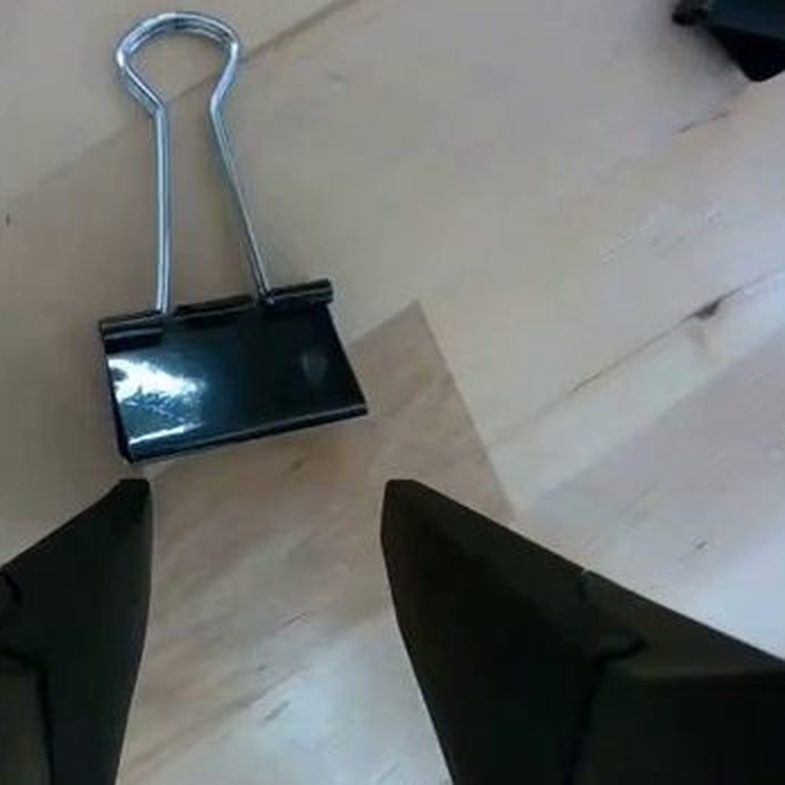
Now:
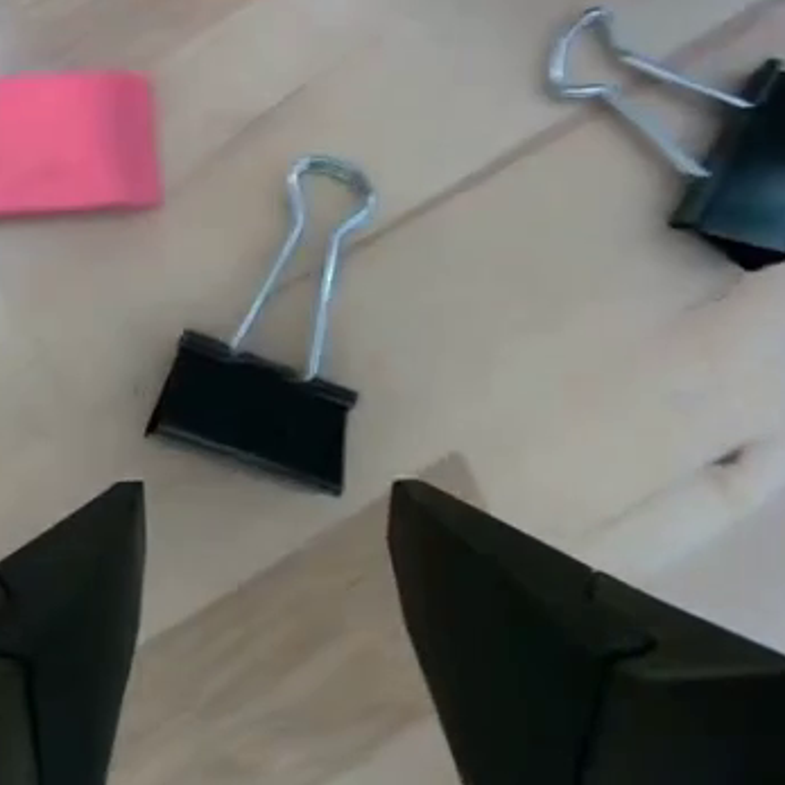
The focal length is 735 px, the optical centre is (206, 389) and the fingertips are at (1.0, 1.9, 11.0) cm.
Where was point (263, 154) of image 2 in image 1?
out of view
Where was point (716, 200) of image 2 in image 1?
out of view
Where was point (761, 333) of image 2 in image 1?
[756, 162]
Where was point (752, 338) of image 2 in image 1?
[745, 167]
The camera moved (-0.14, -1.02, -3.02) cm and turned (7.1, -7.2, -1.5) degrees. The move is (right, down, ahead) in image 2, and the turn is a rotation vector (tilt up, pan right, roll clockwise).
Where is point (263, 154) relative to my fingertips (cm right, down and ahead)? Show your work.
Match in image 1: out of view, so can't triangulate
Depth by eye ≈ 12.5 cm
Right of the camera = (x - centre x) · depth / focal length = (263 - 206) · 12.5 / 735 = 1.0 cm
Down from the camera = (y - centre y) · depth / focal length = (154 - 389) · 12.5 / 735 = -4.0 cm
Offset = (right, down, depth) - fingertips = (1.0, -4.0, 12.5) - (1.0, 1.9, 11.0) = (0.0, -5.9, 1.5) cm
Would closing now pinch that exact spot? no
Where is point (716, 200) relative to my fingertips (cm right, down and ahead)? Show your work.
Match in image 1: out of view, so can't triangulate
Depth by eye ≈ 13.2 cm
Right of the camera = (x - centre x) · depth / focal length = (716 - 206) · 13.2 / 735 = 9.2 cm
Down from the camera = (y - centre y) · depth / focal length = (200 - 389) · 13.2 / 735 = -3.4 cm
Offset = (right, down, depth) - fingertips = (9.2, -3.4, 13.2) - (1.0, 1.9, 11.0) = (8.2, -5.3, 2.2) cm
Would closing now pinch that exact spot? no
